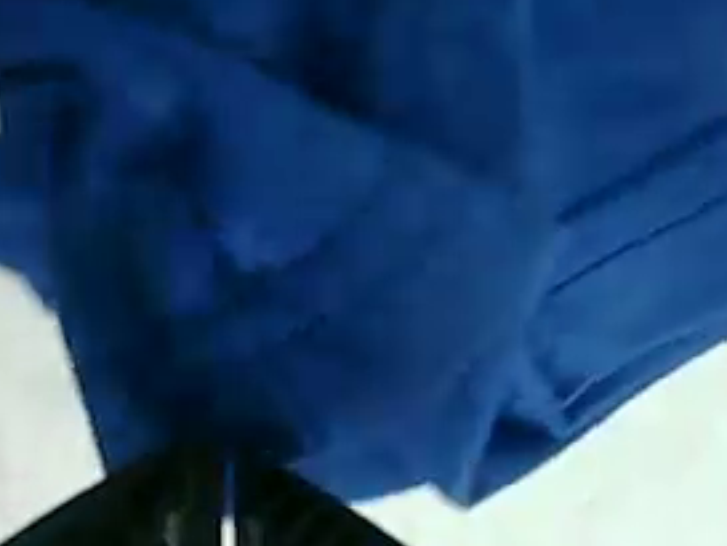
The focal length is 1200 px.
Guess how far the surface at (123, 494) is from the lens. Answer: 122 millimetres
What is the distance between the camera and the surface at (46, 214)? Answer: 155 millimetres
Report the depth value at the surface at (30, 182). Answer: 154 millimetres
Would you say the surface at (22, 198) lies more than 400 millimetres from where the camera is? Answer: no
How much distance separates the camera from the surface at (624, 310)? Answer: 153 millimetres
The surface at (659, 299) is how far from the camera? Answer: 153 millimetres
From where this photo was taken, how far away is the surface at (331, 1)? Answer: 146 millimetres
